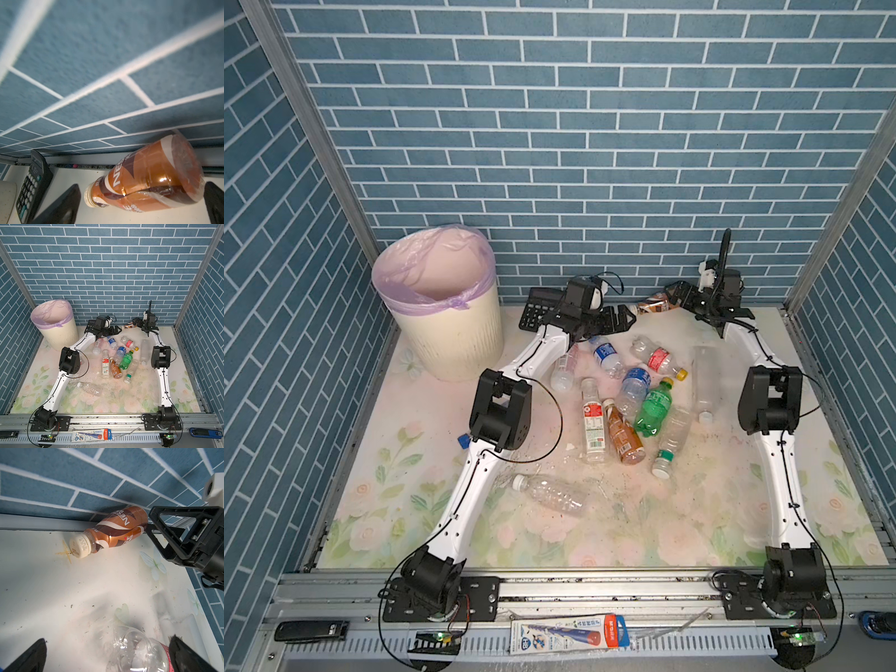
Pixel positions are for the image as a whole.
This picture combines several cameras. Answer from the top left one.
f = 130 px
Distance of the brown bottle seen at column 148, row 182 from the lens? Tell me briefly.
Somewhere near 9.9cm.
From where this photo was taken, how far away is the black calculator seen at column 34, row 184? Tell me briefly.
Depth: 35.7cm.
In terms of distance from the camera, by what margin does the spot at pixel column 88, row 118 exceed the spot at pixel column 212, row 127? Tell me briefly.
The spot at pixel column 88, row 118 is 4.5cm farther back.
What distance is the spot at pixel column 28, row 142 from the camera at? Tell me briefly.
It's roughly 33.2cm from the lens.
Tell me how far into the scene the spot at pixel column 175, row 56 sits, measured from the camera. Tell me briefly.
5.7cm from the camera.
